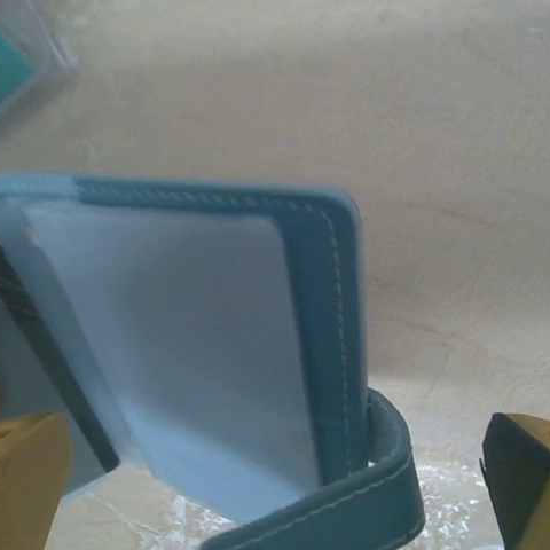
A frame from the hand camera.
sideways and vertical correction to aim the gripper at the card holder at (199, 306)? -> Left 1.5 cm and up 2.7 cm.
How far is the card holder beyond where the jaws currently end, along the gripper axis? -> 0.7 cm.
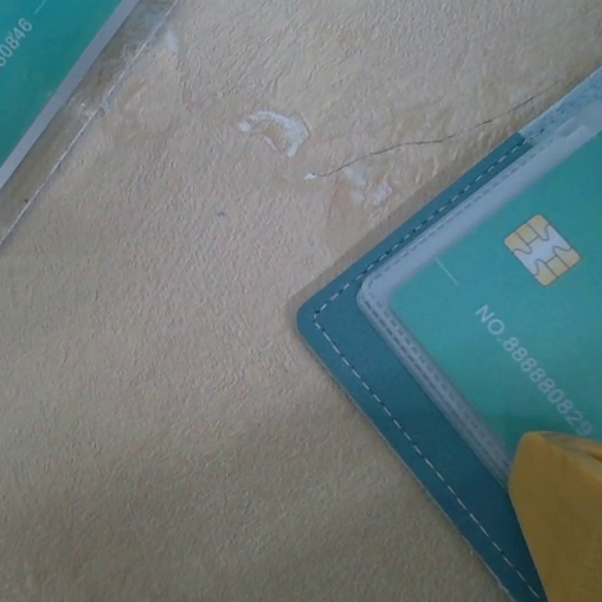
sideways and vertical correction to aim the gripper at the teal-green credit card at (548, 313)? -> Right 5.6 cm and up 2.2 cm.
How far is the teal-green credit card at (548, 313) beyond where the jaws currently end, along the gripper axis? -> 1.4 cm.
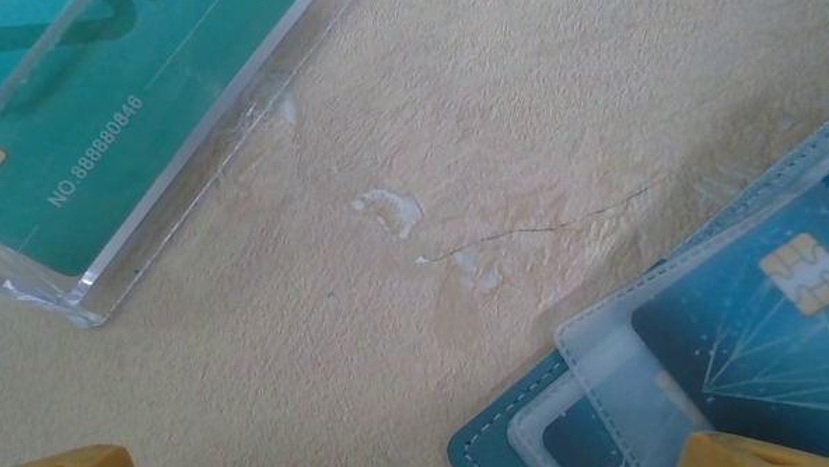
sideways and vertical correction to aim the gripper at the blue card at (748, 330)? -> Right 5.9 cm and up 2.1 cm.
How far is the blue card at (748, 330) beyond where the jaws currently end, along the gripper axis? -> 0.9 cm.
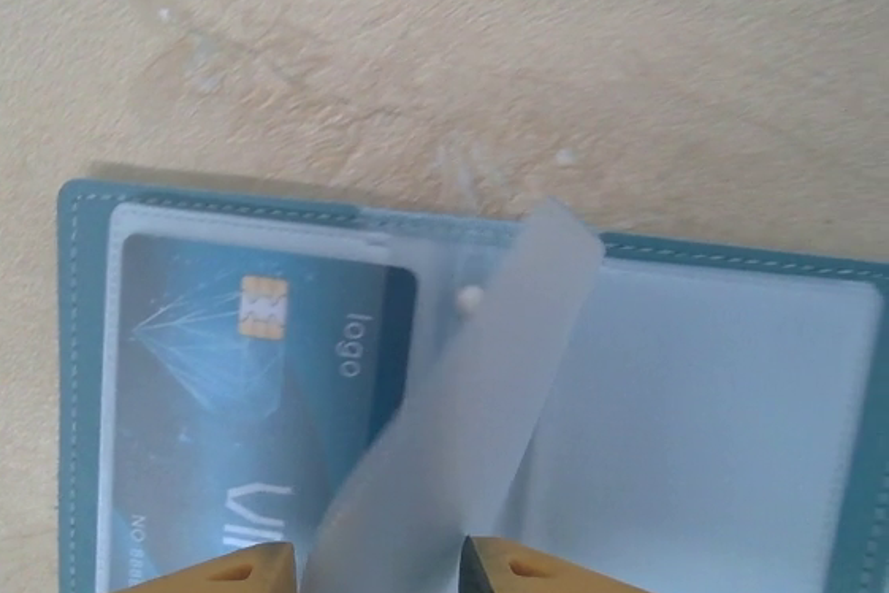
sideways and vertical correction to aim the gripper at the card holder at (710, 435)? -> Right 5.9 cm and up 0.8 cm.
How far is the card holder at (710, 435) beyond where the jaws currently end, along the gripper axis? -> 2.4 cm.
